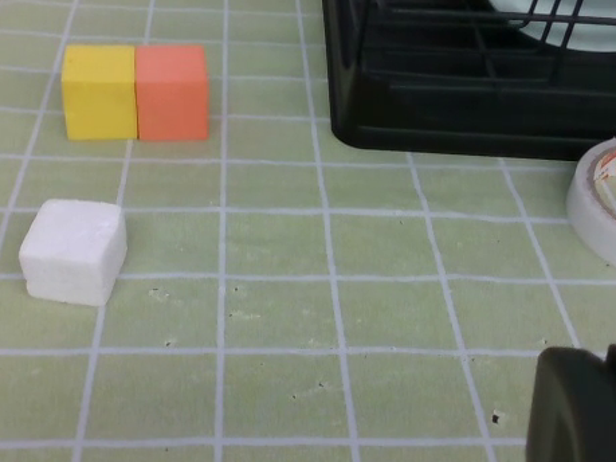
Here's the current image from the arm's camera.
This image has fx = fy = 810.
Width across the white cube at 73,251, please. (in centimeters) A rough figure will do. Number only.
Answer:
4
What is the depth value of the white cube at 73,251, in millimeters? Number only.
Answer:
331
